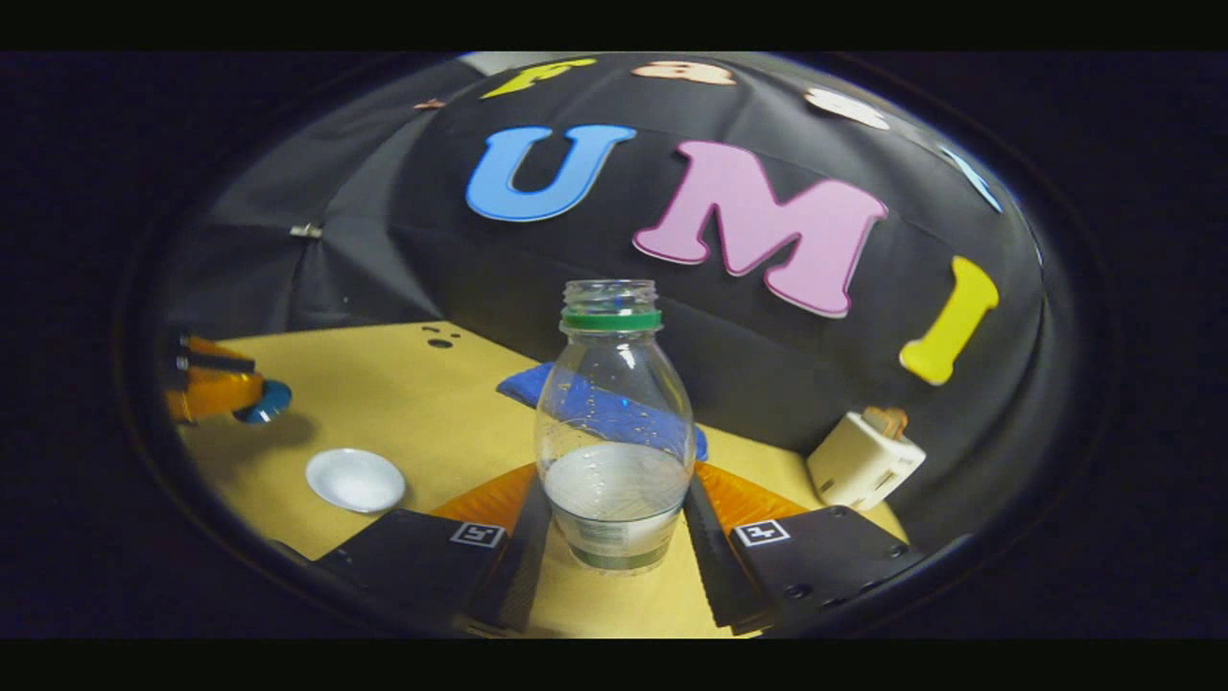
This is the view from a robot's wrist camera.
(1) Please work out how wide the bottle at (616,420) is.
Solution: The bottle at (616,420) has a width of 55mm.
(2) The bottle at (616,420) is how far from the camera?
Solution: From the look of it, the bottle at (616,420) is 99mm from the camera.
